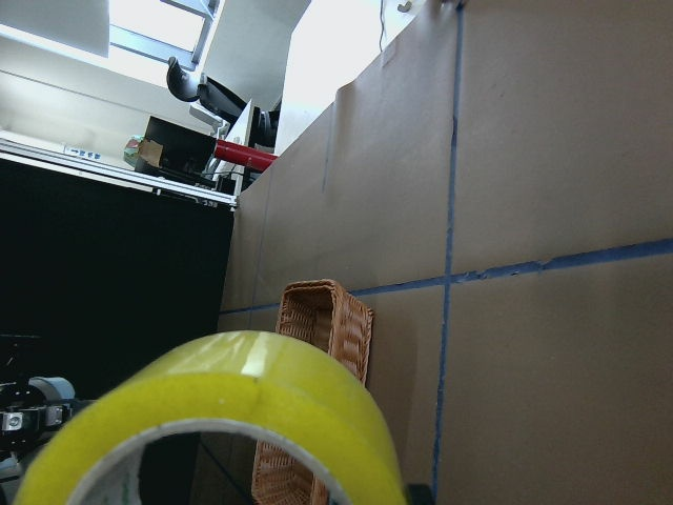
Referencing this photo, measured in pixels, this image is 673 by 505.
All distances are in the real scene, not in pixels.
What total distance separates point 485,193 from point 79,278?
1.342 m

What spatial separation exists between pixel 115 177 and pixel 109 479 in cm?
159.4

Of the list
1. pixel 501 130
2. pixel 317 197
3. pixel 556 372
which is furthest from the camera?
pixel 317 197

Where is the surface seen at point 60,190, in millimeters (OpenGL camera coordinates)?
(-843, 182, -1477)

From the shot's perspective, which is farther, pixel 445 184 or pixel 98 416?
pixel 445 184

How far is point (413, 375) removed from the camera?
1.810 ft

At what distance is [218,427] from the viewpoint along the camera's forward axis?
11.2 cm

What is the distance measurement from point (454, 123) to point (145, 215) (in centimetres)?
124.6

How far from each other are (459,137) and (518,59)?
0.103 m

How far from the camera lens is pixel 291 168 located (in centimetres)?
117.1

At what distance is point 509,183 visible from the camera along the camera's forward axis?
469 mm

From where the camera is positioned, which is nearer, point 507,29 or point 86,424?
point 86,424

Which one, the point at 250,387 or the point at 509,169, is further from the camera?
the point at 509,169

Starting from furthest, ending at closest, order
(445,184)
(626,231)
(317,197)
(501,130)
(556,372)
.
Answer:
1. (317,197)
2. (445,184)
3. (501,130)
4. (556,372)
5. (626,231)

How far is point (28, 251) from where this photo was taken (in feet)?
4.645

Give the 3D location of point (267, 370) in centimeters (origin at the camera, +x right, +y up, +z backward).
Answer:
(-1.7, -2.9, -11.8)

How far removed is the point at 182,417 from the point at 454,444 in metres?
0.414

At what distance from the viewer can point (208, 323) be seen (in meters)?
1.586

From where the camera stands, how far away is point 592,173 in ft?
1.267

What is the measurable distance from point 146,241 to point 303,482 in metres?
1.064

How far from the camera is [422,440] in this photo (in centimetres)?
51.5

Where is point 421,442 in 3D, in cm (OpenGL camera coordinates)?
(8.8, -20.3, -51.6)

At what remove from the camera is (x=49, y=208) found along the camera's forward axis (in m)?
1.456
